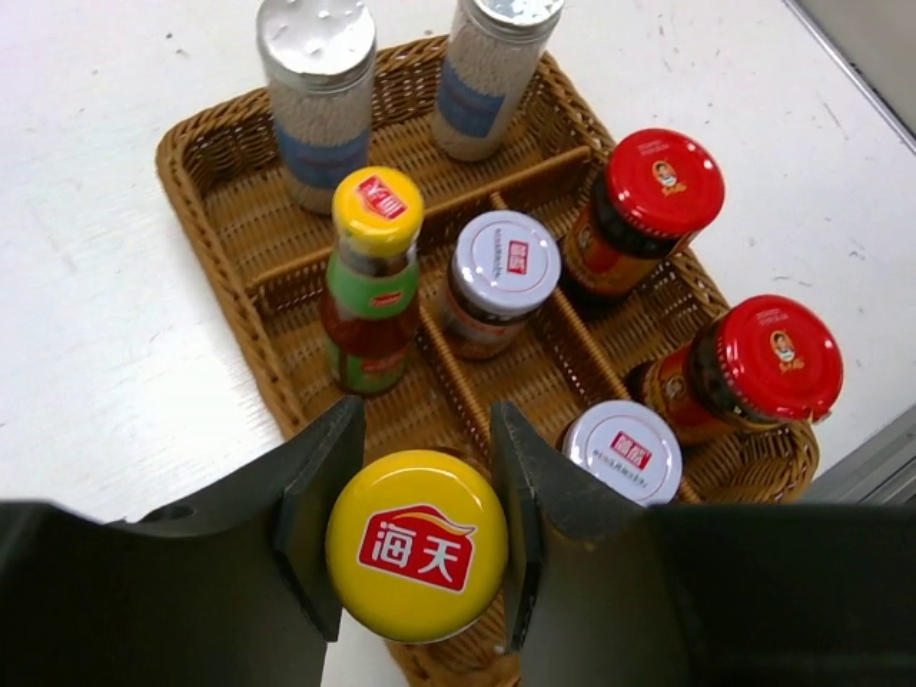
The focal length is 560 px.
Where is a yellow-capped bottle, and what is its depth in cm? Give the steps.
Location: (369, 304)
Edges: (326, 279), (416, 282)
Size in the image = √((416 - 326)² + (282 - 279)²) = 90 px
Actual size ≈ 3.9 cm
Distance = focal length · actual size / size in the image = 560 · 3.9 / 90 = 24.3 cm
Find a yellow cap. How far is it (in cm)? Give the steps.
Location: (418, 540)
Edges: (417, 451), (417, 641)
Size in the image = 641 - 451 = 190 px
Actual size ≈ 3.2 cm
Distance = focal length · actual size / size in the image = 560 · 3.2 / 190 = 9.4 cm
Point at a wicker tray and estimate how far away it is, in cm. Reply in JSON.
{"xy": [262, 249], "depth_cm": 39.4}
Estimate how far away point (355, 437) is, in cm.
12.9
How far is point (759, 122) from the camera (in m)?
0.526
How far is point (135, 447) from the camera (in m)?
0.346
